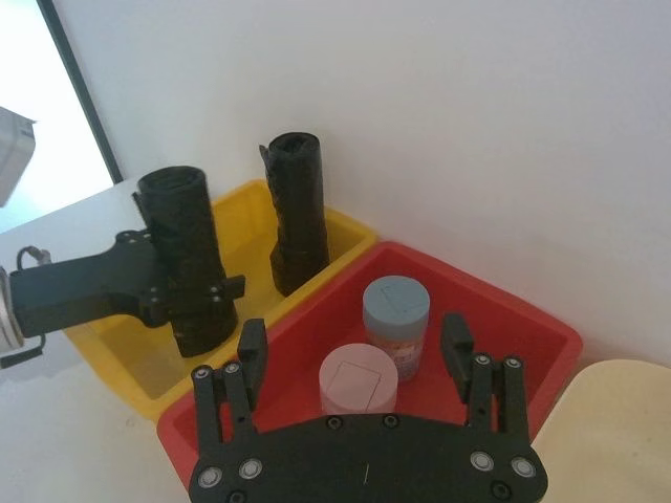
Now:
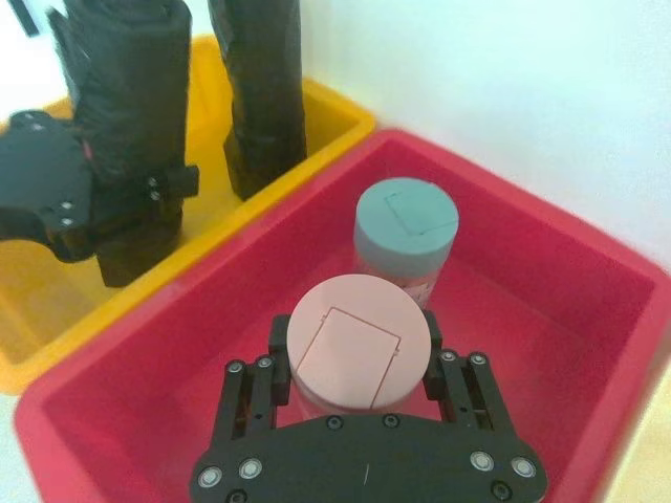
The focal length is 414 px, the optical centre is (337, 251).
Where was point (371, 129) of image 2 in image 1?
[373, 241]
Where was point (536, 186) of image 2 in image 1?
[486, 276]
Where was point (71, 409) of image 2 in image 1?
[185, 430]
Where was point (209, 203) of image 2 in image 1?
[258, 299]
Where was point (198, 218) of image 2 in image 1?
[251, 310]
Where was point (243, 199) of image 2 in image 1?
[285, 295]
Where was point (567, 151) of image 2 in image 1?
[499, 253]
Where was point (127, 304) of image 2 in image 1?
[218, 363]
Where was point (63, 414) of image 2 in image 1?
[182, 431]
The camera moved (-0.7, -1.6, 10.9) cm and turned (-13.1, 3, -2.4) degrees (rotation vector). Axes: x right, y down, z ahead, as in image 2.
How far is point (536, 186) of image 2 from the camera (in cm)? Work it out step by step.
Same point in image 1: (486, 276)
Lens distortion: small
Corrected for the turn = (486, 276) rotated by (13.1, -3, 2.4) degrees = (464, 187)
Shift in x = 464 − 536 = -72 px
Pixels from centre = 464 − 337 = 127 px
Depth = (focal length × move right − pixels from centre × move ahead) ÷ shift = (414 × (-0.7) − 127 × 10.9) ÷ (-72) = (-289.8 − 1384.3) ÷ (-72) = -1674.1 ÷ (-72) = 23.3 cm
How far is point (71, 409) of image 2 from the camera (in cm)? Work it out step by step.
Same point in image 1: (185, 430)
Lens distortion: small
Corrected for the turn = (185, 430) rotated by (13.1, -3, 2.4) degrees = (166, 322)
Shift in x = 166 − 71 = 95 px
Pixels from centre = 166 − 337 = -171 px
Depth = (focal length × move right − pixels from centre × move ahead) ÷ shift = (414 × (-0.7) − (-171) × 10.9) ÷ 95 = (-289.8 − (-1863.9)) ÷ 95 = 1574.1 ÷ 95 = 16.6 cm
